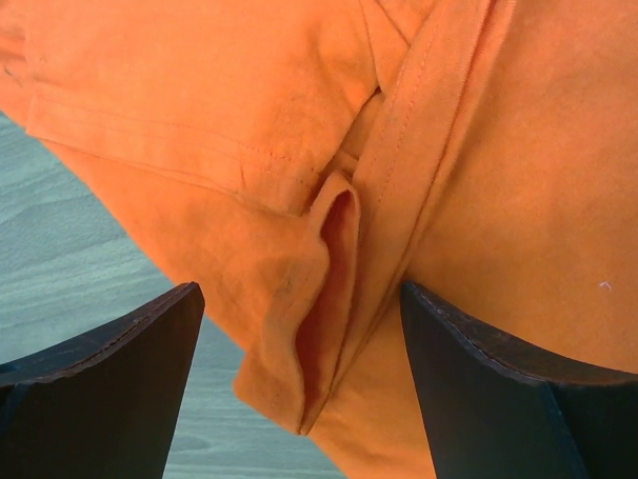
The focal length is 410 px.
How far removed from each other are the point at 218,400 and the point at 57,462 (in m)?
0.15

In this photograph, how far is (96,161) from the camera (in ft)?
0.66

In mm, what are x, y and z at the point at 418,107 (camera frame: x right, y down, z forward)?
(29, -39, 122)

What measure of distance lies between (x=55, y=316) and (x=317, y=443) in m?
0.19

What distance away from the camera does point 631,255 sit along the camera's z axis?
0.390ft

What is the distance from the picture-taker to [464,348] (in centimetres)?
8.6

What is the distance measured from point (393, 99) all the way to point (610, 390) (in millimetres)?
101

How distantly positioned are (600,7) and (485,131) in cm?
4.1

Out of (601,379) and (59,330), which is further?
(59,330)

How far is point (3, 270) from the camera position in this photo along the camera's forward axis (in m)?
0.27

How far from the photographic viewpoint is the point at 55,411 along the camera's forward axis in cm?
6.6

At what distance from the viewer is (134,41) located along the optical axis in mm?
176

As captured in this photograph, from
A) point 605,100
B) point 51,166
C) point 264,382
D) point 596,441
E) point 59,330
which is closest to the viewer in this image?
point 596,441

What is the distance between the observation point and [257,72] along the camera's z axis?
0.15m

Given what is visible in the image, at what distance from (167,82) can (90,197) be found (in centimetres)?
8.8

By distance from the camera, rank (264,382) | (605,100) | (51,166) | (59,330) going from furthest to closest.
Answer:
1. (59,330)
2. (51,166)
3. (264,382)
4. (605,100)

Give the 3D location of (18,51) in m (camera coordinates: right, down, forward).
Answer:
(-0.149, -0.093, 0.203)

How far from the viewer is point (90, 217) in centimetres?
22.4

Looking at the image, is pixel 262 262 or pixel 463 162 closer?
pixel 463 162

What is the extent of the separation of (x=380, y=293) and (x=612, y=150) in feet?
0.26

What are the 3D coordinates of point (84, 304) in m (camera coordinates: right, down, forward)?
(-0.139, 0.039, 0.241)

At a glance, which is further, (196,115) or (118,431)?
(196,115)

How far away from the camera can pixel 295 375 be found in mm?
151
